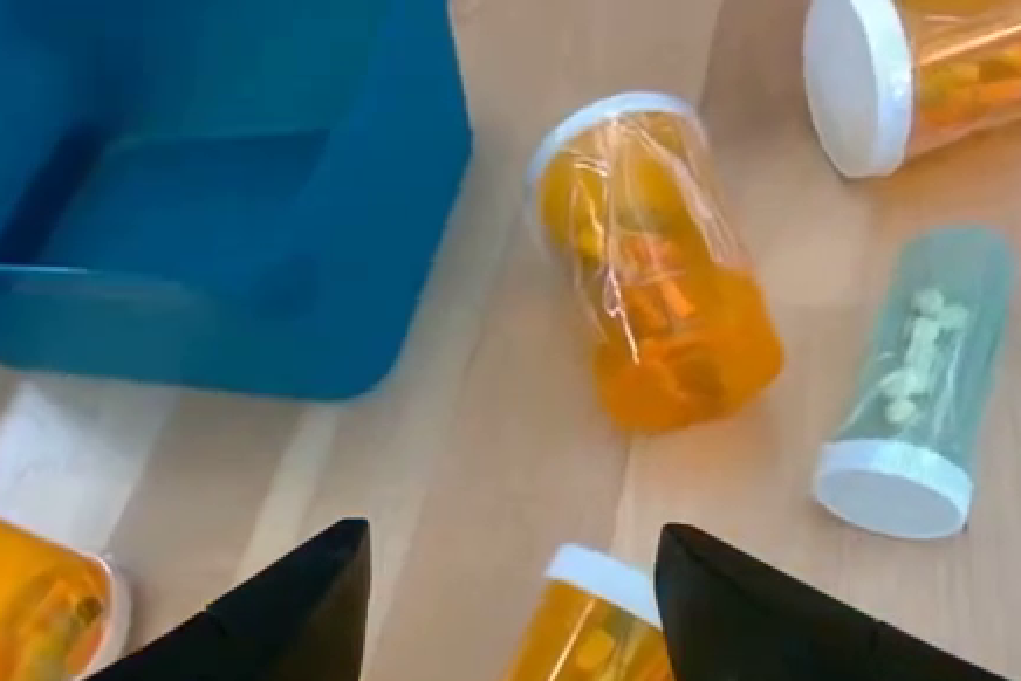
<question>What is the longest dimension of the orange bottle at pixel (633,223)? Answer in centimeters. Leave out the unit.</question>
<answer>7.7</answer>
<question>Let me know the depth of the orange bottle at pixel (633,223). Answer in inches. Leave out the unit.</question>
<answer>6.5</answer>
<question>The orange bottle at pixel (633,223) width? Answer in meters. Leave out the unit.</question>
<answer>0.035</answer>
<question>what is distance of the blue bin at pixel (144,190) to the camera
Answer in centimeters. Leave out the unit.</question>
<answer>29.3</answer>
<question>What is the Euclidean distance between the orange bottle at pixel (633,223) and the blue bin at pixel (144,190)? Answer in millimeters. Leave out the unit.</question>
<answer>209</answer>
